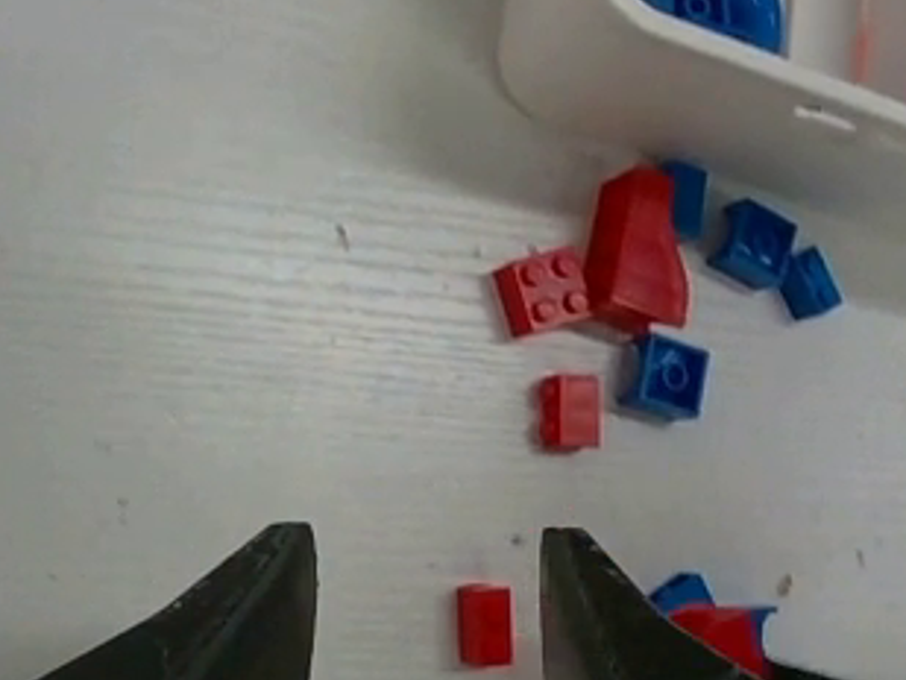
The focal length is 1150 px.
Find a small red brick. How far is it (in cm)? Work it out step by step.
Location: (485, 608)
Endpoints: (483, 584), (483, 666)
Size in pixels = 666 - 584 = 82 px
Real size ~ 1.7 cm
Distance = focal length * real size / size in pixels = 1150 * 1.7 / 82 = 23.8 cm
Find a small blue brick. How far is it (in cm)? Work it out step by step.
Location: (757, 241)
Endpoints: (736, 280), (770, 212)
Size in pixels = sqrt((770 - 736)**2 + (280 - 212)**2) = 76 px
Real size ~ 1.8 cm
Distance = focal length * real size / size in pixels = 1150 * 1.8 / 76 = 27.2 cm
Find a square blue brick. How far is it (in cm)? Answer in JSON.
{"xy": [687, 177], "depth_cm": 26.0}
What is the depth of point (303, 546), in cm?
14.0
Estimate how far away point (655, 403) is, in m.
0.25
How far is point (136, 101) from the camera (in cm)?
21.9
